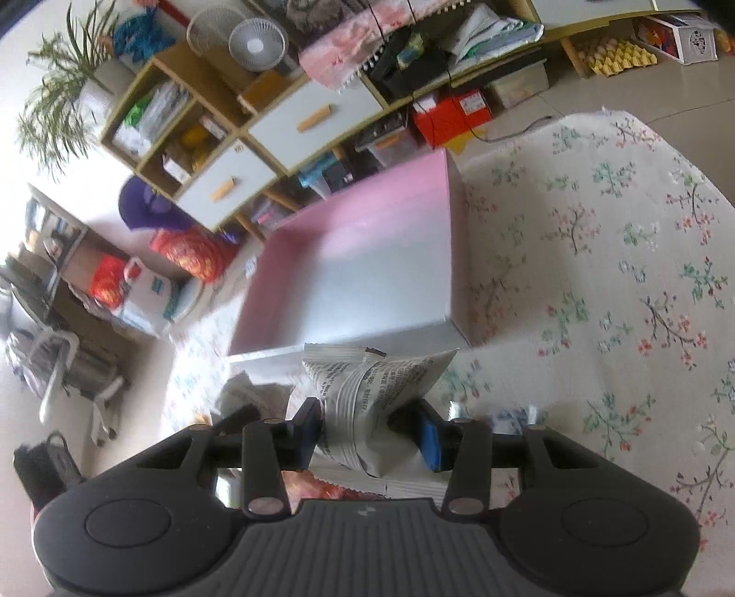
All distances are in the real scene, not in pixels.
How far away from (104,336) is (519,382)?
2.398 m

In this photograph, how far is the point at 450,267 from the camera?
0.731ft

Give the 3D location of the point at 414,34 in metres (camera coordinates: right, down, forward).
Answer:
(0.117, -0.741, 0.630)

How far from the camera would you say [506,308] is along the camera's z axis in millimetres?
234

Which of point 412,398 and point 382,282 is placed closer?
point 412,398

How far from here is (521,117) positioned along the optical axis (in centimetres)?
78.1

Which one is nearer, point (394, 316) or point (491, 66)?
point (394, 316)

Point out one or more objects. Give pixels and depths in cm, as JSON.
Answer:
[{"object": "flowered tablecloth", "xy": [634, 258], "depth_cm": 18.6}]

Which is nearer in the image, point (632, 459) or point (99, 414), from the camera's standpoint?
point (632, 459)

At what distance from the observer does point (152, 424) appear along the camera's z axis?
4.115ft

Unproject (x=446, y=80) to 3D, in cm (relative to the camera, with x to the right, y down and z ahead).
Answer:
(21.1, -66.5, 73.7)

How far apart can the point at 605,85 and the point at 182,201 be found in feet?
4.712

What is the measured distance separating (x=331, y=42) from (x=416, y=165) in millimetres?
718

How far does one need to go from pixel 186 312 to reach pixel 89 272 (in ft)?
2.229

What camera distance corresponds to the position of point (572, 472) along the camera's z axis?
0.061 meters

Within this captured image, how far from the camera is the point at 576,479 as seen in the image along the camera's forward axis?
58mm

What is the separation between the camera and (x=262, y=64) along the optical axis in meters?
0.763

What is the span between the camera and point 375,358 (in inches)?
5.35
